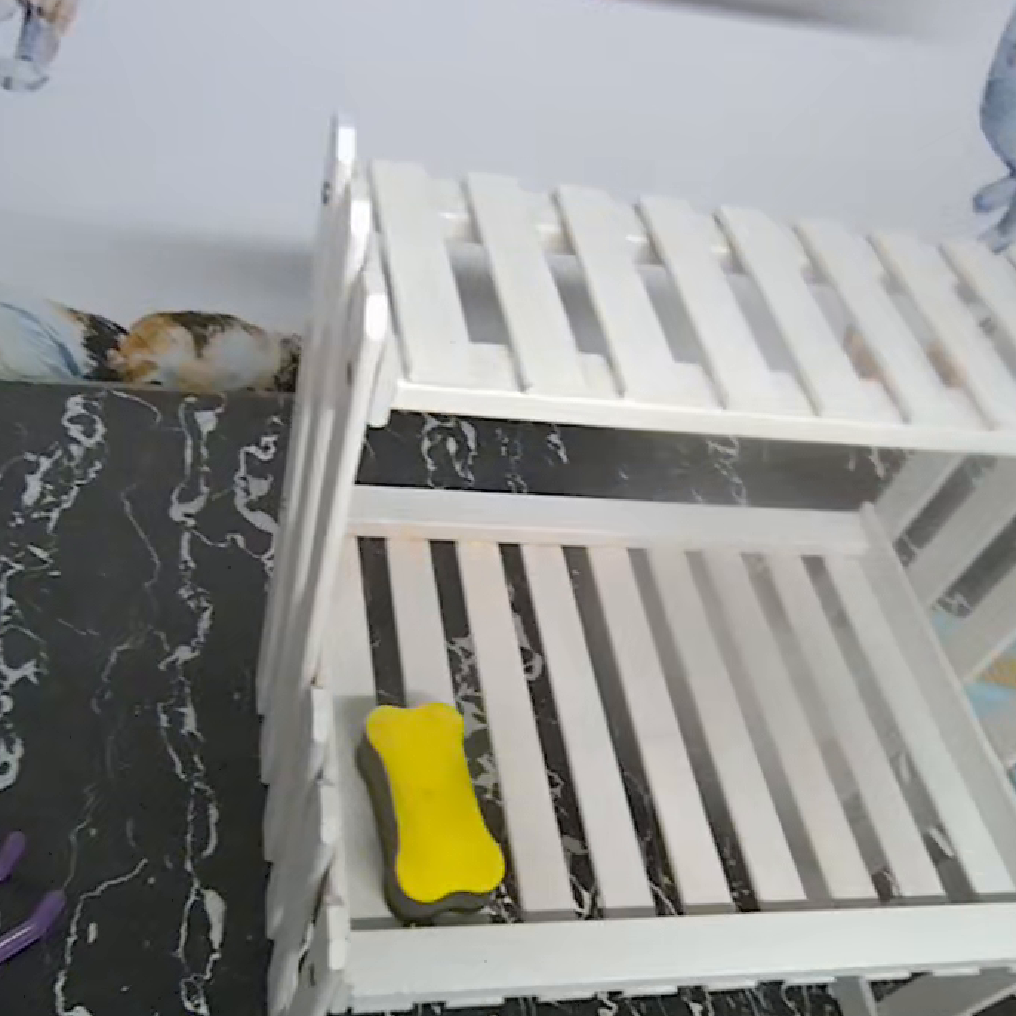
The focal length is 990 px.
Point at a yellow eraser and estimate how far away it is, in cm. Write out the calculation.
Position in the image: (415, 754)
Endpoints: (413, 708), (451, 909)
Size in the image = √((451 - 413)² + (909 - 708)²) = 205 px
Physical size ≈ 6.8 cm
Distance = focal length × physical size / size in the image = 990 × 6.8 / 205 = 32.8 cm
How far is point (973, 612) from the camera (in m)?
0.42
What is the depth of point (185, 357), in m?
0.66
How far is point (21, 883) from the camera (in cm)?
44.9
